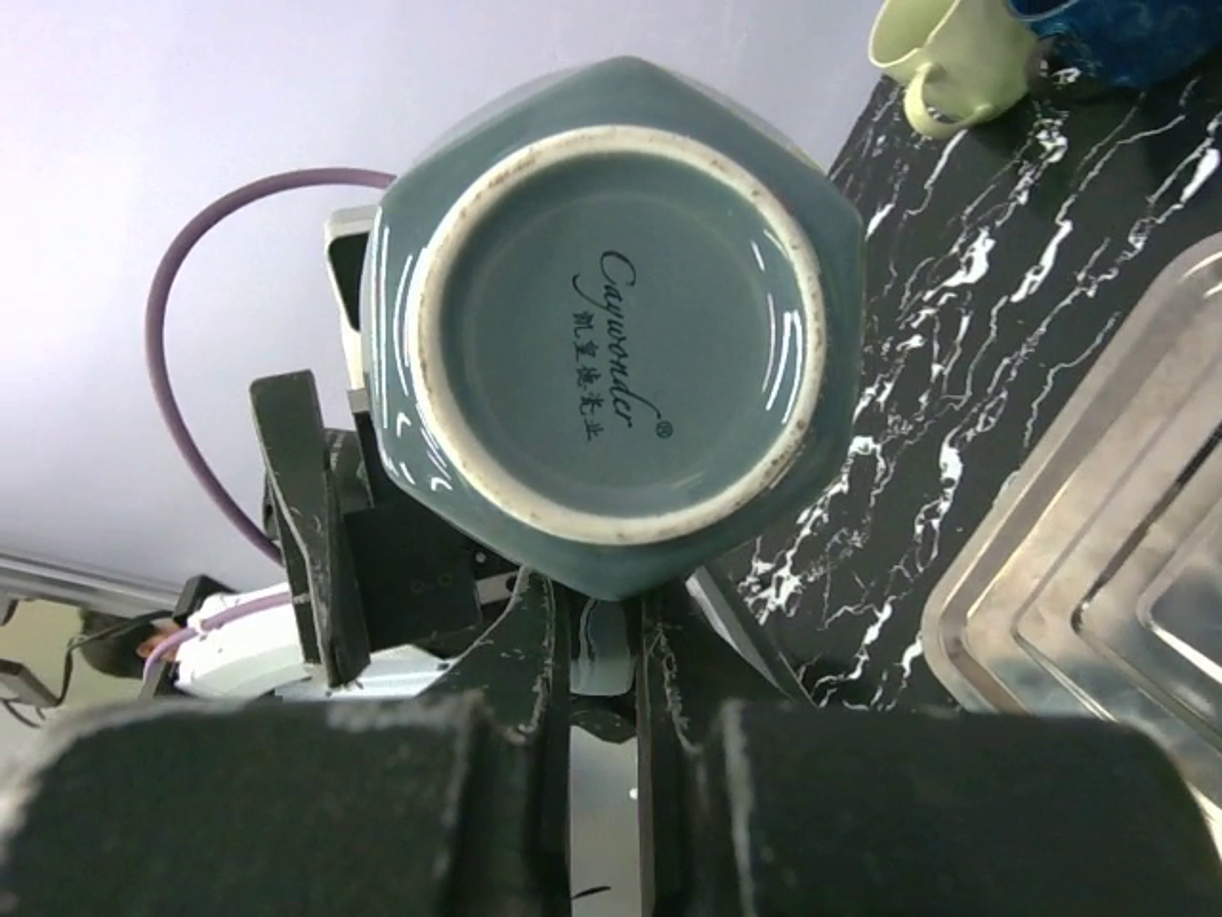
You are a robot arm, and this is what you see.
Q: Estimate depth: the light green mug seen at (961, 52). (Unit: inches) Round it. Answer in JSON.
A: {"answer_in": 18}
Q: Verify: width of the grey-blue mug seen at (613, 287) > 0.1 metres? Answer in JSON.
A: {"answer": false}
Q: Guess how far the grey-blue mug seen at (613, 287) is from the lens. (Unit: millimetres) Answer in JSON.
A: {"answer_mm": 83}
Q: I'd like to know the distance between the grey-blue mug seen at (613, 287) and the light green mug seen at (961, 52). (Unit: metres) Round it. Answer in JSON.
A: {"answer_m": 0.50}
